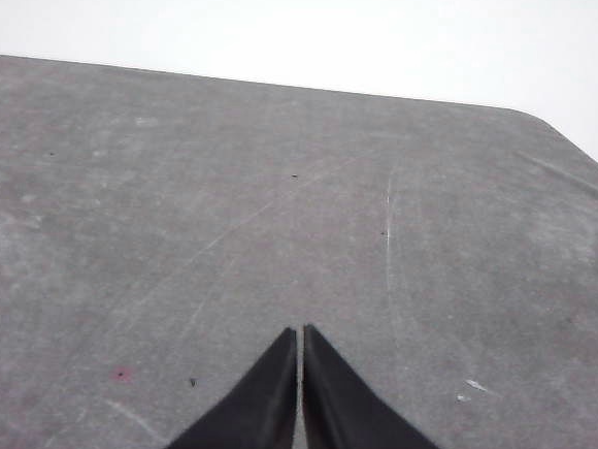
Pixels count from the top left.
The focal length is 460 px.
From the look of it, the surface at x=277, y=286 is 12.4 inches from the camera.
From the look of it, the surface at x=516, y=264 is 14.6 inches from the camera.
From the look of it, the surface at x=459, y=161 is 21.1 inches from the camera.
